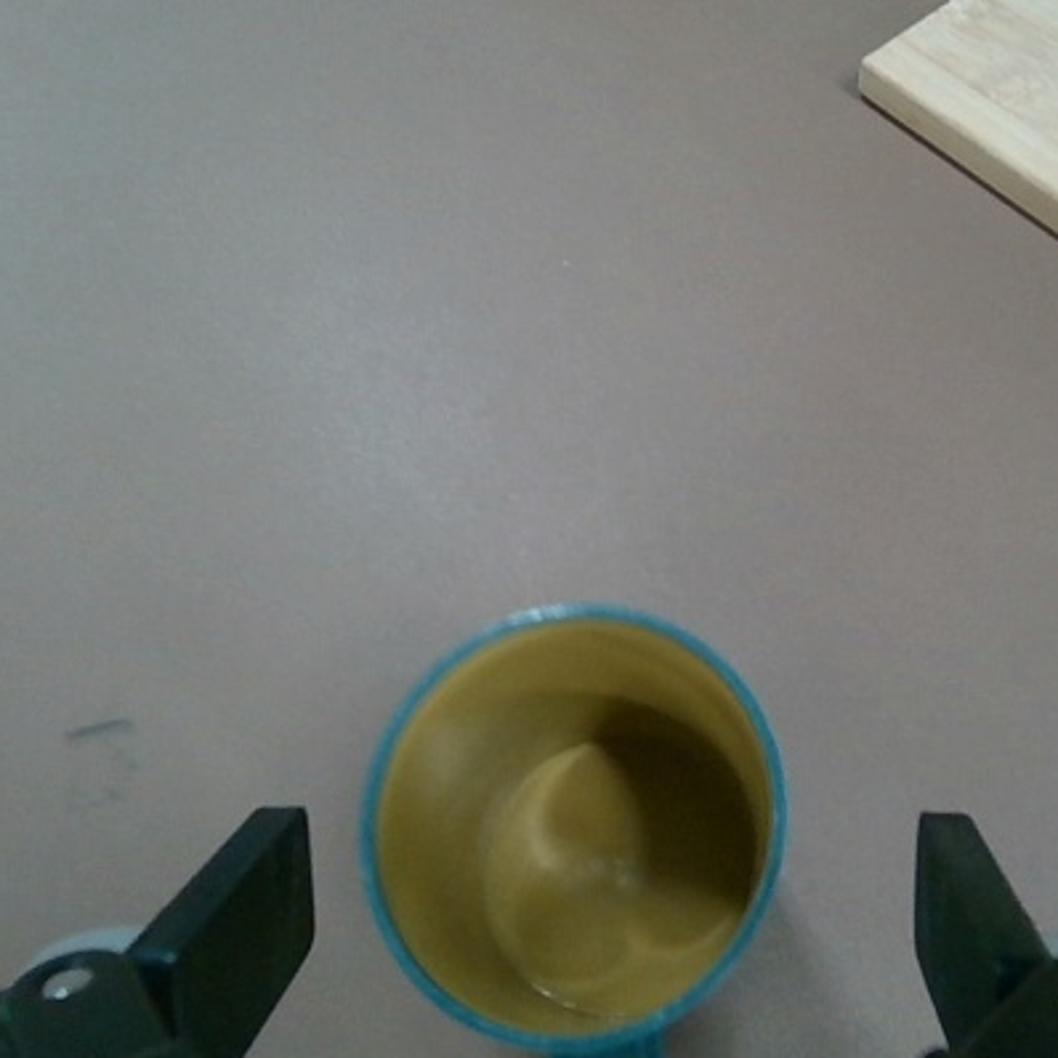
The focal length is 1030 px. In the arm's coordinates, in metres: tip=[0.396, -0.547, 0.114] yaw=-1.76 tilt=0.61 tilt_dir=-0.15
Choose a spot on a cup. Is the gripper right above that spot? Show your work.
Cup: at (578, 804)
Where the gripper would land: (655, 948)
Offset right in the image ≈ -0.023 m
Offset up in the image ≈ 0.038 m
Image right, in the arm's axes = (cos(yaw), sin(yaw)) = (cos(-1.76), sin(-1.76)) = (-0.188, -0.982)
Image up, in the arm's axes = (-sin(yaw), cos(yaw)) = (0.982, -0.188)
Move = offset right × image right + offset up × image up = -0.023 × (-0.188, -0.982) + 0.038 × (0.982, -0.188) = (0.042, 0.015) m
Target = tip + move = (0.396, -0.547) + (0.042, 0.015) = (0.438, -0.532) m
Distance to move = √(0.042² + 0.015²) = 0.045 m
Lined up (within 0.02 m)? 0.045 ≥ 0.02, so no
